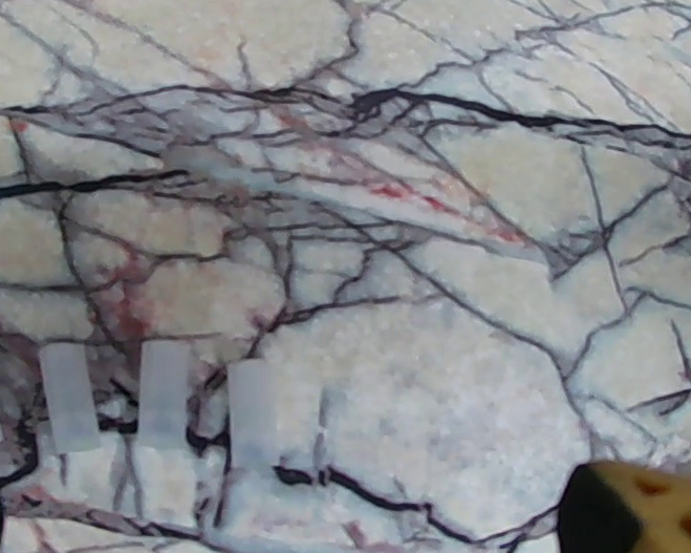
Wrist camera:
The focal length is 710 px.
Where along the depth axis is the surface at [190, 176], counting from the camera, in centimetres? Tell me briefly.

The distance between the lens and the surface at [190, 176] is 25.4 cm.

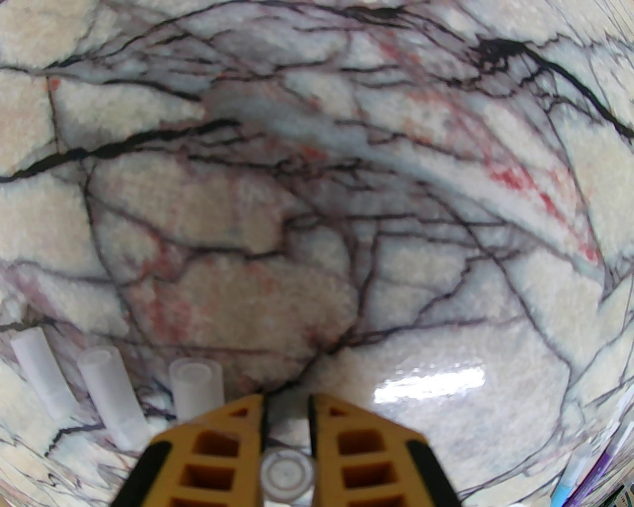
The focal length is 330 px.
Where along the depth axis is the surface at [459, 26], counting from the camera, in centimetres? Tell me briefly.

The distance between the lens and the surface at [459, 26] is 6.9 cm.

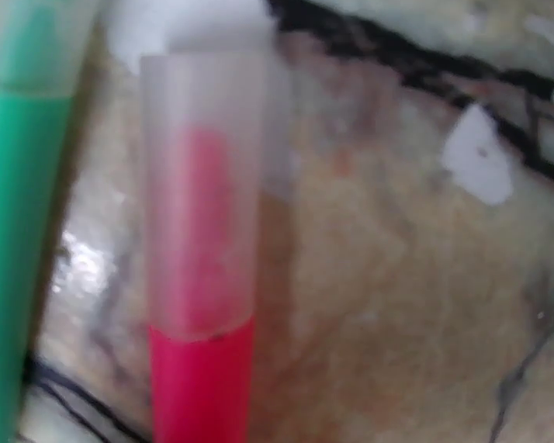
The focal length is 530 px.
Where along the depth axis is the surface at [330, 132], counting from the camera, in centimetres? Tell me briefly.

The distance between the lens and the surface at [330, 132] is 7.2 cm.

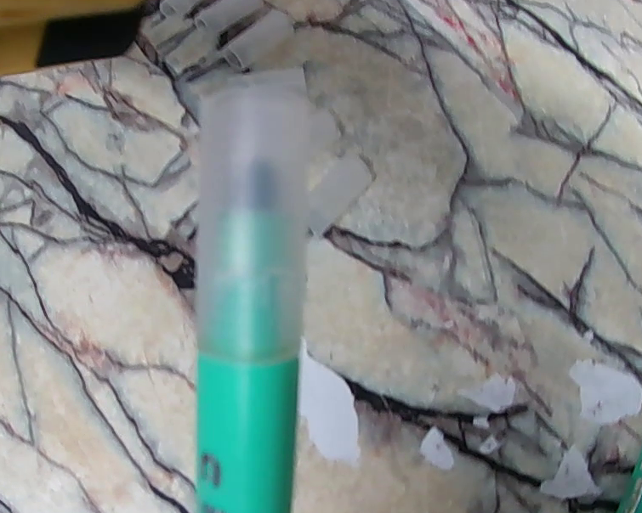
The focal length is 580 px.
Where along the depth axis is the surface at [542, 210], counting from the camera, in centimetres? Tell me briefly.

The distance between the lens and the surface at [542, 210] is 23.2 cm.

